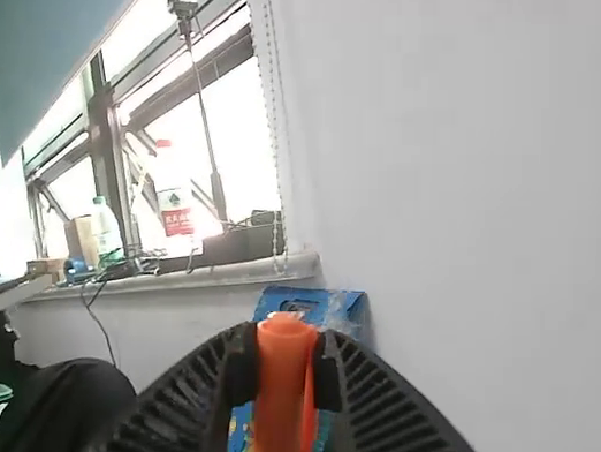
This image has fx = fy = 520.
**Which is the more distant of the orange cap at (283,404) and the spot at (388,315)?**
The spot at (388,315)

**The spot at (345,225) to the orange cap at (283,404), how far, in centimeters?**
52.1 cm

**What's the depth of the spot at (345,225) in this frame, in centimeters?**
64.5 cm

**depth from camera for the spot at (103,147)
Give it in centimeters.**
158.2 cm

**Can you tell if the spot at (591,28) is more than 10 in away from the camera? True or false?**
True

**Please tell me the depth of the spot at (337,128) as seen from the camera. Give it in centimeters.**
64.9 cm

